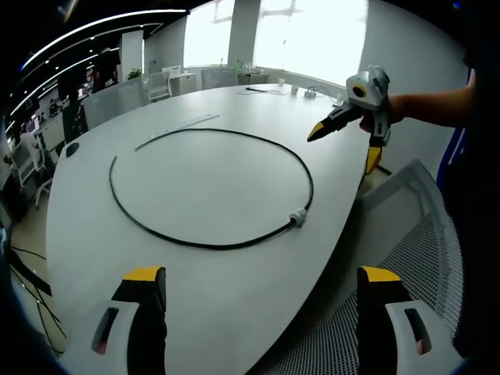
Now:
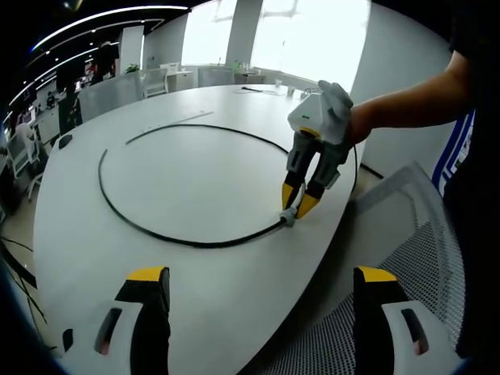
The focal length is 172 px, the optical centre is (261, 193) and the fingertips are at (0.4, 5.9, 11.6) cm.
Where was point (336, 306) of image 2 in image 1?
[340, 305]
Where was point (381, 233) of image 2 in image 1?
[387, 231]
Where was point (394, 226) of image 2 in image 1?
[399, 223]
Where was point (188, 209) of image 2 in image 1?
[200, 213]
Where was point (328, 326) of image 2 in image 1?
[333, 324]
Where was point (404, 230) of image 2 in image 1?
[407, 228]
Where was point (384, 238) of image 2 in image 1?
[390, 236]
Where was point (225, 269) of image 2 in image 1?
[236, 271]
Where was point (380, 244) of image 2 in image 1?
[386, 241]
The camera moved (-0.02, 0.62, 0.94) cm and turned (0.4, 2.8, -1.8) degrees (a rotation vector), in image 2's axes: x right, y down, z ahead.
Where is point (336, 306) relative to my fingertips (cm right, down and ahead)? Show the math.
Match in image 1: (340, 305)
Lens distortion: too large to triangulate
Depth by eye ≈ 16.9 cm
Right of the camera ≈ 9.7 cm
Down from the camera ≈ 14.5 cm
Offset = (right, down, depth) - fingertips = (9.7, 14.5, 16.9) - (0.4, 5.9, 11.6) = (9.3, 8.6, 5.3) cm
Would closing now pinch that exact spot? no
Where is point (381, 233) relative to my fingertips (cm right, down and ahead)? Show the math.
Match in image 1: (387, 231)
Lens distortion: too large to triangulate
Depth by eye ≈ 23.5 cm
Right of the camera ≈ 20.6 cm
Down from the camera ≈ 6.9 cm
Offset = (right, down, depth) - fingertips = (20.6, 6.9, 23.5) - (0.4, 5.9, 11.6) = (20.2, 1.0, 11.9) cm
Would closing now pinch that exact spot? no
